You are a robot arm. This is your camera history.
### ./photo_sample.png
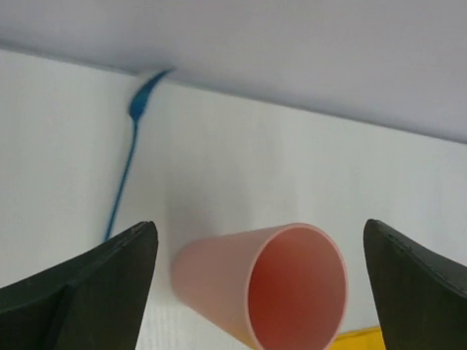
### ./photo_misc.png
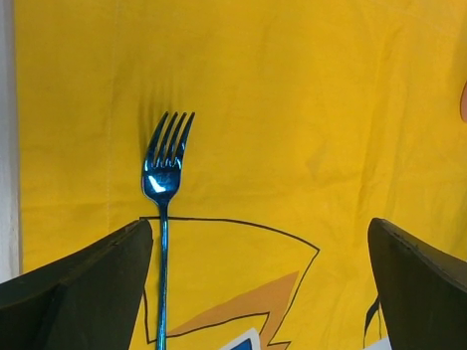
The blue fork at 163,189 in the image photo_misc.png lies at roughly 227 mm from the camera.
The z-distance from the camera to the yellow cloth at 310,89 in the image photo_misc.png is 276 mm.
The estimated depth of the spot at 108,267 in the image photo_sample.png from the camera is 104 mm.
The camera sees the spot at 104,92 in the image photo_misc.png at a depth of 196 mm.
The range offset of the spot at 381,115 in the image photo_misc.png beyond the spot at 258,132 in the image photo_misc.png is 73 mm.
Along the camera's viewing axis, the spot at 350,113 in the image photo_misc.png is 306 mm out.
